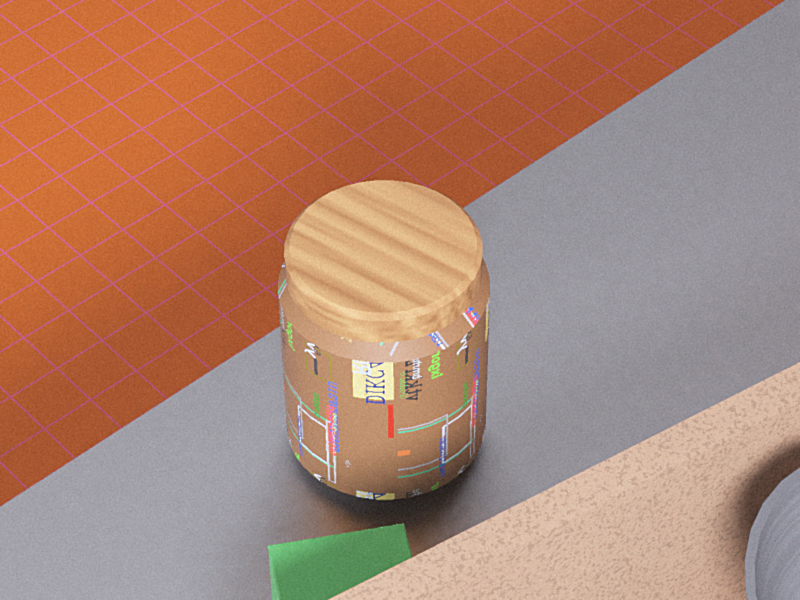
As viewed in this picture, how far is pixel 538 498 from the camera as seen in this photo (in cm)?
70.4

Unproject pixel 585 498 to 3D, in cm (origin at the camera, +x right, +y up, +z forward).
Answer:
(5.7, -6.1, 70.4)

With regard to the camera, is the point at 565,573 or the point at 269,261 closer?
the point at 565,573

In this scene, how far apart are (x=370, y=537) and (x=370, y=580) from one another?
4.64 inches

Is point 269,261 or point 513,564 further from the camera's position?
point 269,261

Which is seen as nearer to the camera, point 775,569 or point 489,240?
point 775,569

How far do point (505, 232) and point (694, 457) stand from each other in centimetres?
25.6

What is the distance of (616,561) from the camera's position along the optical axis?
731 millimetres

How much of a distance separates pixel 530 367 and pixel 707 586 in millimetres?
154

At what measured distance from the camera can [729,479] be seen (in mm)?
737

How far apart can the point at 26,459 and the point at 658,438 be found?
104.1 centimetres

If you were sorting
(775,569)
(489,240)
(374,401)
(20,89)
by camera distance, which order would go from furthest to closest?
1. (20,89)
2. (489,240)
3. (374,401)
4. (775,569)

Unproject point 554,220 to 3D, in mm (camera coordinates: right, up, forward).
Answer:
(65, 33, 960)

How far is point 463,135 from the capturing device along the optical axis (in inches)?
76.31

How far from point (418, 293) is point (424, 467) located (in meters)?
0.081

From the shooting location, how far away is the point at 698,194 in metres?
0.970

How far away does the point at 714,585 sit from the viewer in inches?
30.68

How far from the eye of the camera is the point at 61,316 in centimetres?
179.5

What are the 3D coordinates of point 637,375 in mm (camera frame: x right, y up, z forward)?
(93, -30, 900)

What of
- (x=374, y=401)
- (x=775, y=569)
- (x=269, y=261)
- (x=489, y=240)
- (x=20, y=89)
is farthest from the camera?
(x=20, y=89)

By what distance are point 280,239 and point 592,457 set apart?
1.003m

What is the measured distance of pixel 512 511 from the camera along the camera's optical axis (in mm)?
701

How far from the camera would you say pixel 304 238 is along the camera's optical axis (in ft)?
2.655
